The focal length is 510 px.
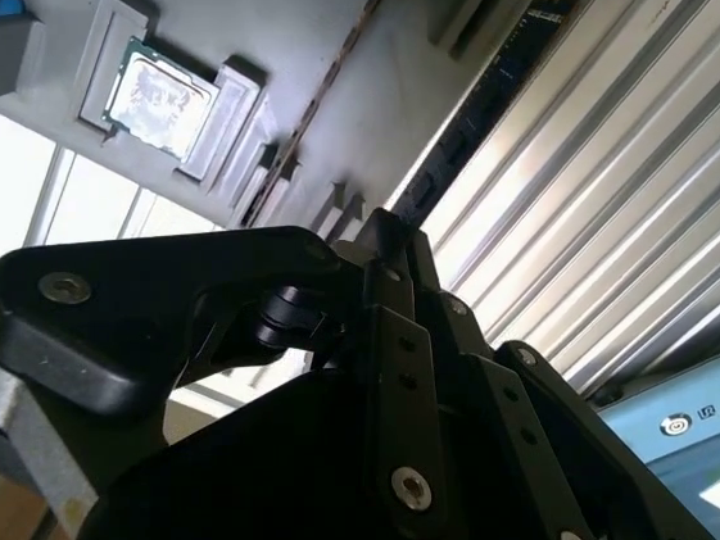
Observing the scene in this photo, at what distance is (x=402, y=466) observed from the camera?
6.5 centimetres

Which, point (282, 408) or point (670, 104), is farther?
point (670, 104)

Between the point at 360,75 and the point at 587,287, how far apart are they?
0.17m

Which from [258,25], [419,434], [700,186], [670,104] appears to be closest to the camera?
[419,434]

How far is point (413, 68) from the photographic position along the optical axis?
0.688 ft

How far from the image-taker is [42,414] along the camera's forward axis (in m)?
0.07

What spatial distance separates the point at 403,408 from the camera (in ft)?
0.24

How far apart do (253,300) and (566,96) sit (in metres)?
0.19

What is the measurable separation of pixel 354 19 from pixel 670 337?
25.1cm

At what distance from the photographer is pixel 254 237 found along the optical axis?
0.340ft

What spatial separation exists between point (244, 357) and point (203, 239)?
2.5cm

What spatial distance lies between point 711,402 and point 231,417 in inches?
11.70

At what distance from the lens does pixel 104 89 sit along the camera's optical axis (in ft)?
0.68

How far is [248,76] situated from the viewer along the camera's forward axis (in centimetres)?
20.5

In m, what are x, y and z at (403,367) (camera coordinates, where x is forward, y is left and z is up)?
(0.084, -0.007, -0.016)

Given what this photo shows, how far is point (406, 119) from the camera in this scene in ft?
0.73

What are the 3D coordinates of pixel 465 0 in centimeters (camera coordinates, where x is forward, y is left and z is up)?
(18.2, -3.9, 9.9)

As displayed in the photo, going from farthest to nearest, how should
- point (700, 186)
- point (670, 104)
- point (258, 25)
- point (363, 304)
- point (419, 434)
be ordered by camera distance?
point (700, 186) > point (670, 104) > point (258, 25) > point (363, 304) > point (419, 434)

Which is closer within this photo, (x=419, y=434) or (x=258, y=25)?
(x=419, y=434)

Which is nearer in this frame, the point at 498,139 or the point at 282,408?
the point at 282,408

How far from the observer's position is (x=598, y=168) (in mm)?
239

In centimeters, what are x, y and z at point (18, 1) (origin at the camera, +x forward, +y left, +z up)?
(19.6, 13.2, 10.4)

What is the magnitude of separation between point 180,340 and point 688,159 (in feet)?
0.83
